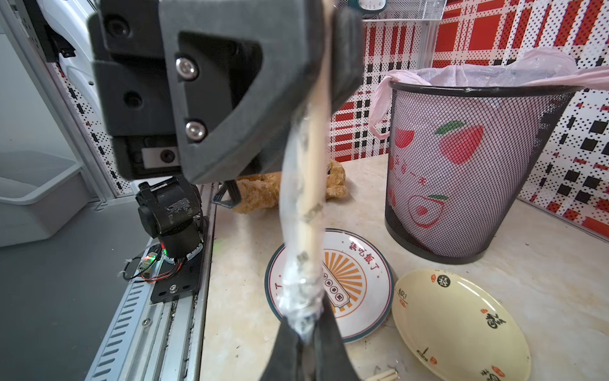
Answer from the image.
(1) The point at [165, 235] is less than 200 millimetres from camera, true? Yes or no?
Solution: No.
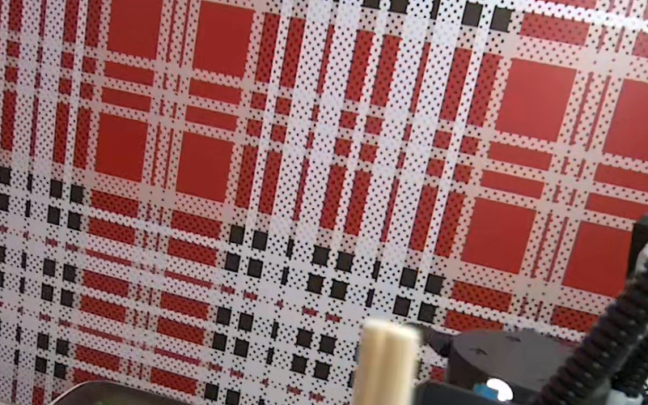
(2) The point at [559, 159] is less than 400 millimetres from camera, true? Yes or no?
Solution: No.
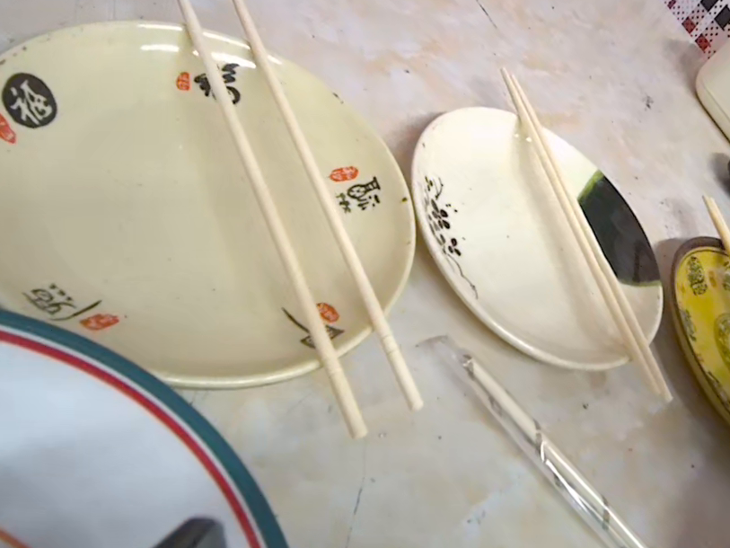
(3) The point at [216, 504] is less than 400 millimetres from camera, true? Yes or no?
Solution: Yes.
